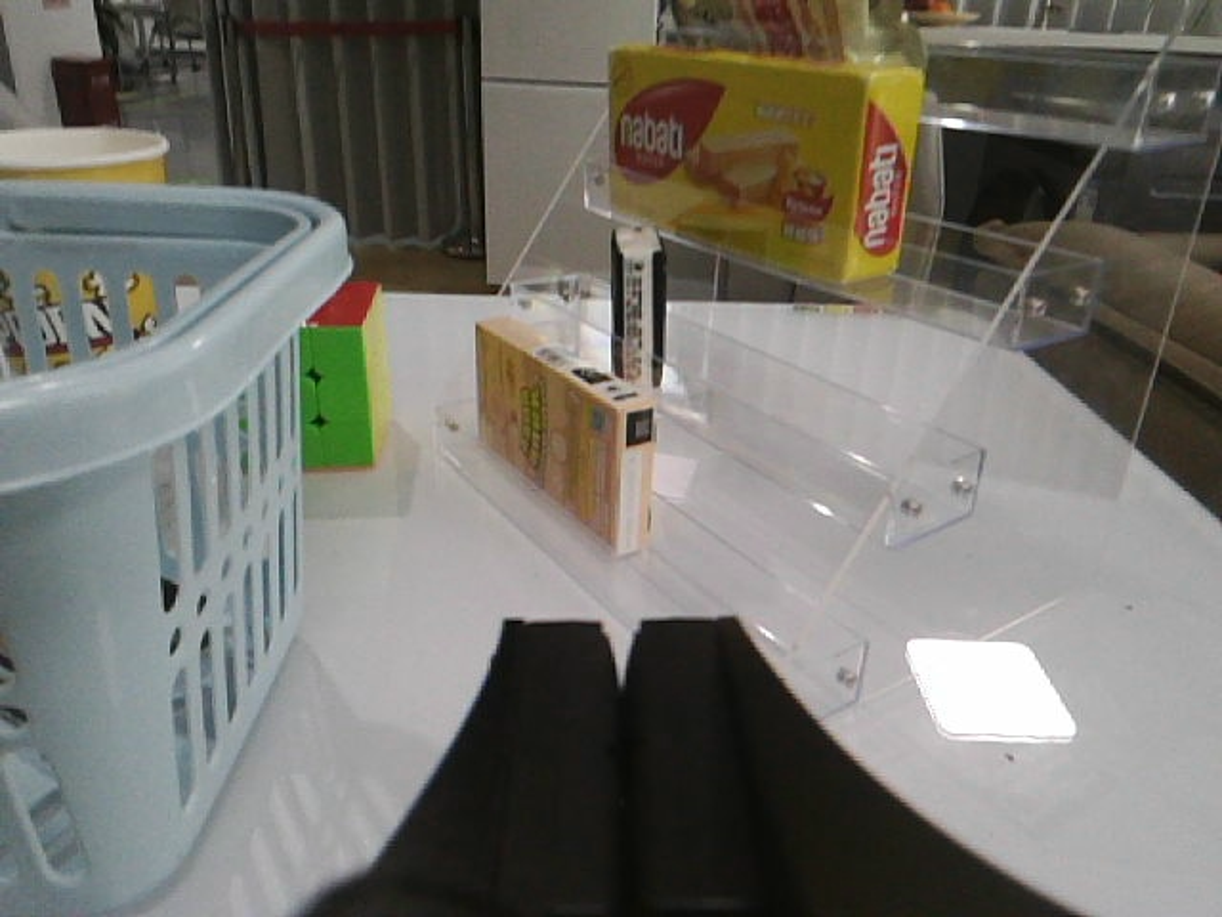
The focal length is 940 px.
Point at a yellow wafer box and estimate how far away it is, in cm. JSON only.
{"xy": [774, 161], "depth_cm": 45.7}
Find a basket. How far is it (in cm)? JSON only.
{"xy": [117, 711], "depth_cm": 26.0}
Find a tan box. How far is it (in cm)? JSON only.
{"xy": [569, 425], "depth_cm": 49.4}
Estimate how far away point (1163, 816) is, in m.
0.35
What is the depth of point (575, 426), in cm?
48.9
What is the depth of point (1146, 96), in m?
0.35
